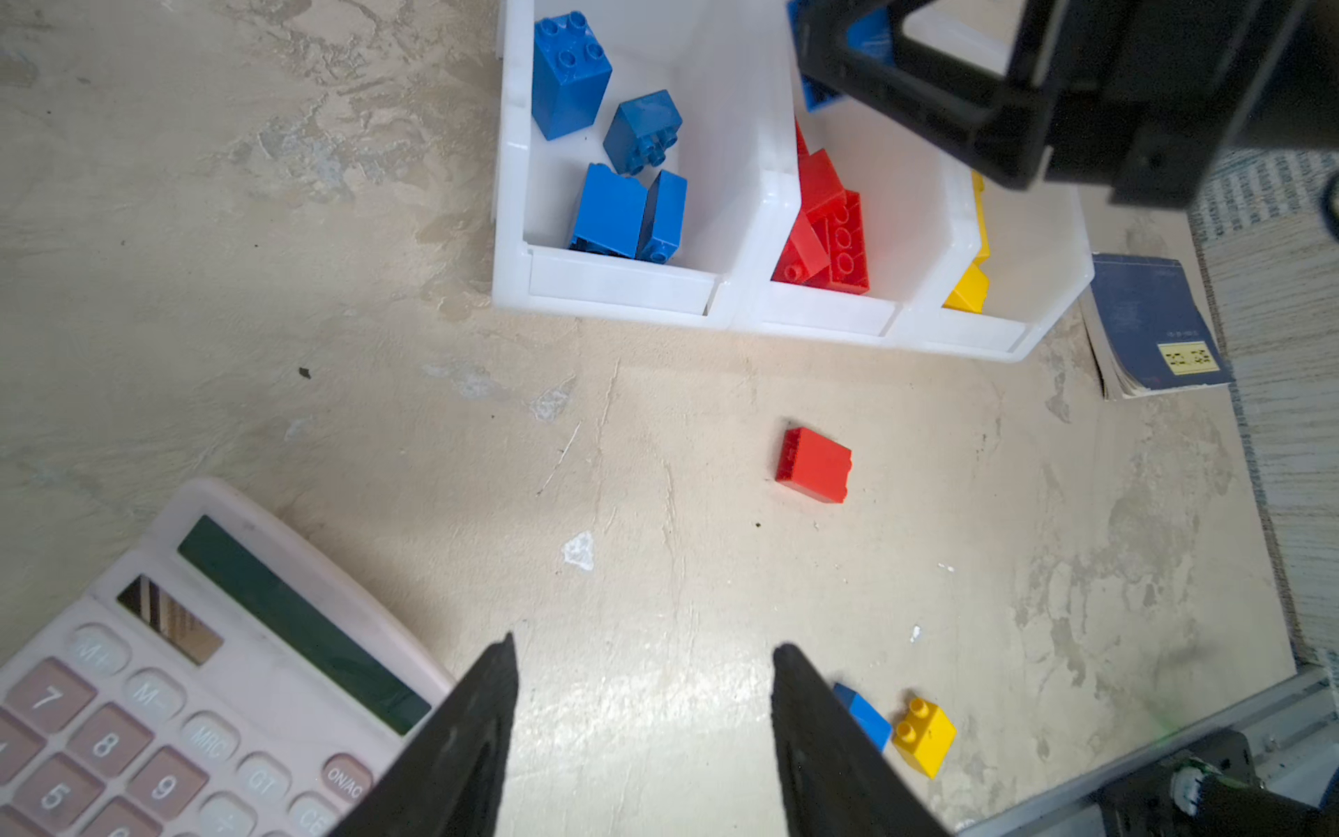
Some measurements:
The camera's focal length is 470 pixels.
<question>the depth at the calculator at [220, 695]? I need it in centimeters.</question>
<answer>15.8</answer>
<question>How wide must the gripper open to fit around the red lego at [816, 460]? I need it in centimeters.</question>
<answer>4.3</answer>
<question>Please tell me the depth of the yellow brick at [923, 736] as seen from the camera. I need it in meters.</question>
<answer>0.270</answer>
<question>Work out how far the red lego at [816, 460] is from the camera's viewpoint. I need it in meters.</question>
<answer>0.276</answer>
